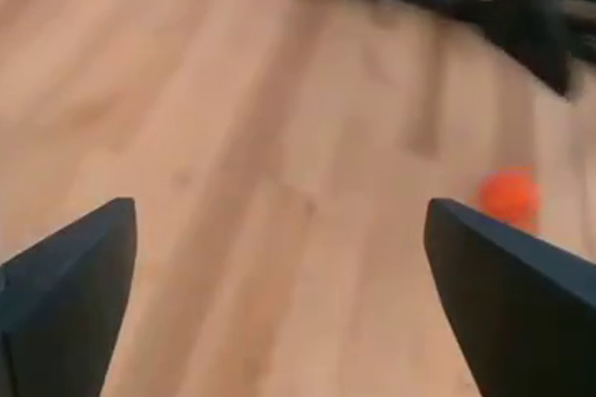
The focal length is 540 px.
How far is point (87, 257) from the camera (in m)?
0.077
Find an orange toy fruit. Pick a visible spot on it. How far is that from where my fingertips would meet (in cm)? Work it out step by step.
Where the fingertips would meet: pixel (292, 223), depth ≈ 11.0 cm
Orange toy fruit: pixel (510, 187), depth ≈ 44.0 cm
Forward = object depth − fingertip depth = 44.0 − 11.0 = 33.0 cm
Right of the fingertips ≈ 21.0 cm
Down from the fingertips ≈ 2.9 cm
Straight-line distance = √(forward² + right² + down²) = √(33.0² + 21.0² + 2.9²) = 39.2 cm
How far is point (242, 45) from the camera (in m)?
0.528
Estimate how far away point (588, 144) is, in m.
0.523
